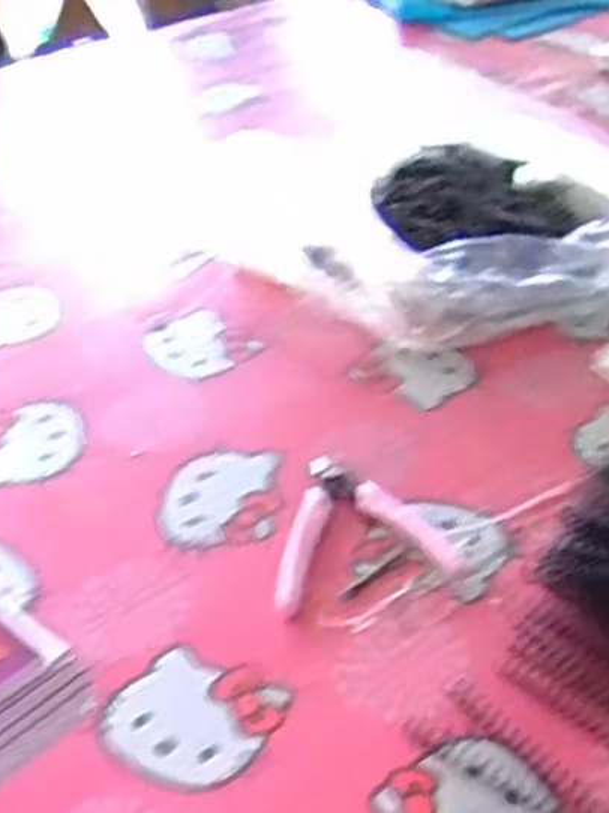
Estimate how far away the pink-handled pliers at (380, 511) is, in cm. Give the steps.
Edges: (278, 566), (469, 566)
Physical size across the line of sight ≈ 10.9 cm
Apparent size = 469 - 278 = 191 px
Focal length ≈ 1090 px
Distance from the camera = focal length × physical size / apparent size = 1090 × 10.9 / 191 = 62.2 cm
